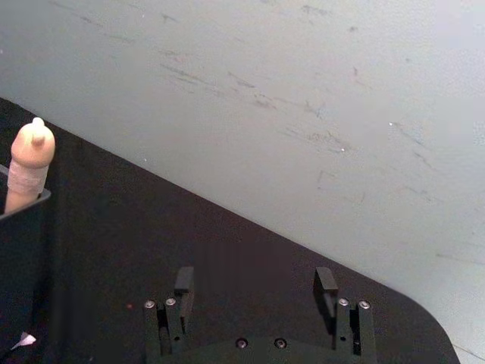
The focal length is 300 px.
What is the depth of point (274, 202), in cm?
44.4
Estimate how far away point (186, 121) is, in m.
0.437
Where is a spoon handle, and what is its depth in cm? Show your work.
Location: (30, 160)
Opposite edges: (26, 204), (36, 117)
Size in pixels = √((36 - 26)² + (204 - 117)²) = 88 px
Real size ≈ 4.5 cm
Distance from the camera = focal length × real size / size in pixels = 300 × 4.5 / 88 = 15.3 cm
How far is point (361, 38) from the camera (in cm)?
33.9
